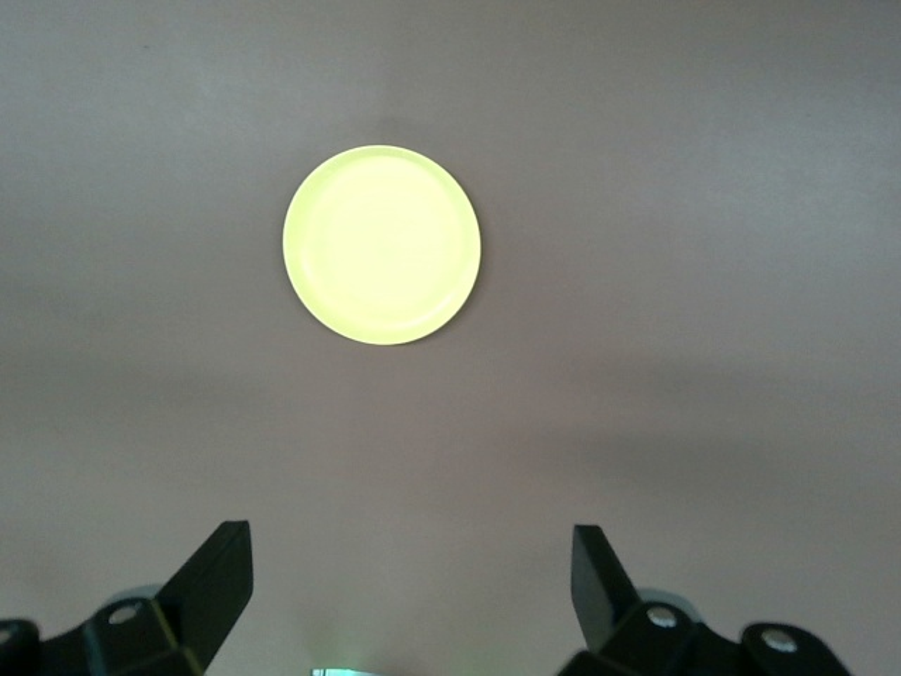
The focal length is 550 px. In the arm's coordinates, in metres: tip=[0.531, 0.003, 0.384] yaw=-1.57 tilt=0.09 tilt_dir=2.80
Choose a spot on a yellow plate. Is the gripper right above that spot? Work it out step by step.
Yellow plate: pixel (382, 244)
Where the gripper would land: (451, 322)
Error right in the picture ≈ -0.066 m
Error up in the picture ≈ 0.077 m
Picture right, in the arm's axes = (cos(yaw), sin(yaw)) = (cos(-1.57), sin(-1.57)) = (0.001, -1.000)
Picture up, in the arm's axes = (-sin(yaw), cos(yaw)) = (1.000, 0.001)
Move = error right · picture right + error up · picture up = -0.066 · (0.001, -1.000) + 0.077 · (1.000, 0.001) = (0.077, 0.066) m
Goal = tip + move = (0.531, 0.003) + (0.077, 0.066) = (0.608, 0.069) m
Distance to move = √(0.077² + 0.066²) = 0.101 m
Lined up (within 0.02 m)? 0.101 ≥ 0.02, so no
